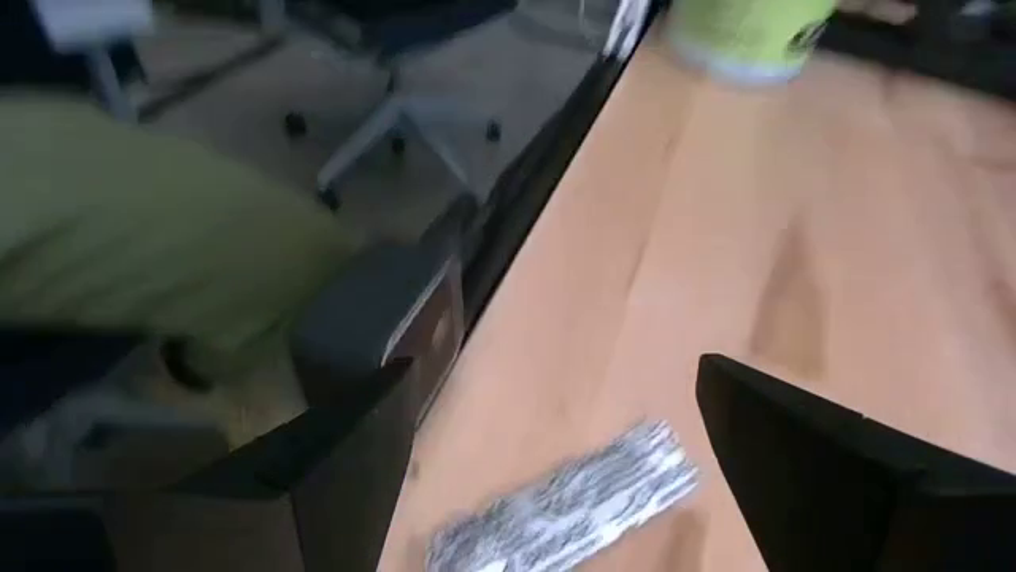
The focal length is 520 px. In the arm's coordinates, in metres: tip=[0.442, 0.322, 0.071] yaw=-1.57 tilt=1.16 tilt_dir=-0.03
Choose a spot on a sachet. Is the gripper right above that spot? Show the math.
Sachet: at (564, 496)
Going straight down, the gripper lands at: (537, 505)
Offset right in the picture ≈ 0.008 m
Offset up in the picture ≈ 0.003 m
Picture right, in the arm's axes = (cos(yaw), sin(yaw)) = (cos(-1.57), sin(-1.57)) = (0.001, -1.000)
Picture up, in the arm's axes = (-sin(yaw), cos(yaw)) = (1.000, 0.001)
Move = offset right * picture right + offset up * picture up = 0.008 * (0.001, -1.000) + 0.003 * (1.000, 0.001) = (0.003, -0.008) m
Target = tip + move = (0.442, 0.322) + (0.003, -0.008) = (0.445, 0.314) m
Distance to move = sqrt(0.003^2 + (-0.008)^2) = 0.009 m
Lined up (within 0.02 m)? 0.009 < 0.02, so yes
